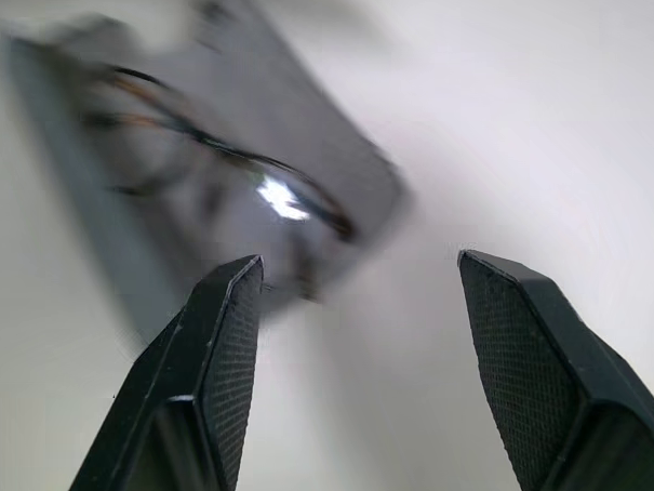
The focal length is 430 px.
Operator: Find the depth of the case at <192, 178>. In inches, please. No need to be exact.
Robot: It's about 7 in away.
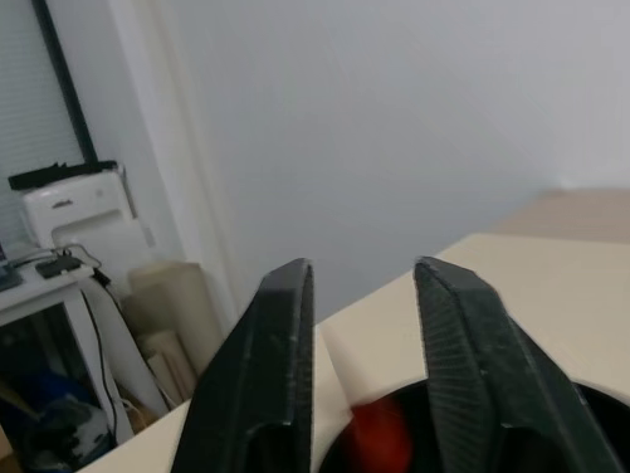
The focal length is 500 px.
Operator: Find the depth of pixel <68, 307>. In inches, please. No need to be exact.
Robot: It's about 41 in away.
